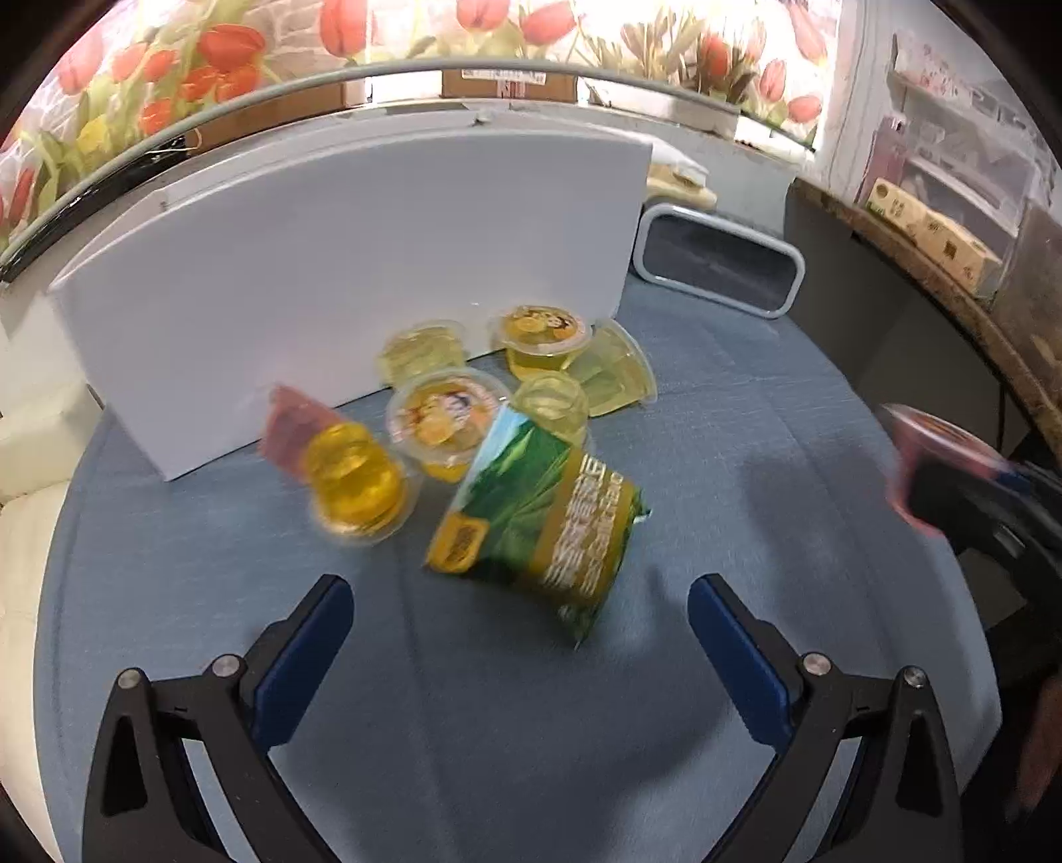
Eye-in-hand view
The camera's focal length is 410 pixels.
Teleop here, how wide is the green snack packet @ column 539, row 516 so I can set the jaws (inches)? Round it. About 2 inches.
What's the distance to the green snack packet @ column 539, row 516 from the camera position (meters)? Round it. About 0.13 meters.
